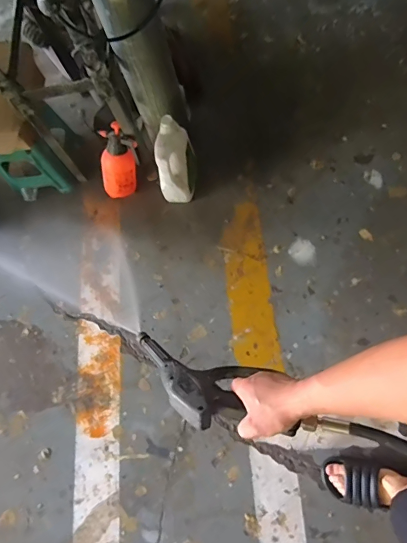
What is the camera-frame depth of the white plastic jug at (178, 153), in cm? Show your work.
Opposite edges: (167, 115), (183, 203)
Physical span across the line of sight ~ 33.3 cm
Span in the image = sqrt((183 - 167)**2 + (203 - 115)**2) = 89 px
Focal length ~ 410 px
Distance = focal length * physical span / span in the image = 410 * 33.3 / 89 = 153.4 cm
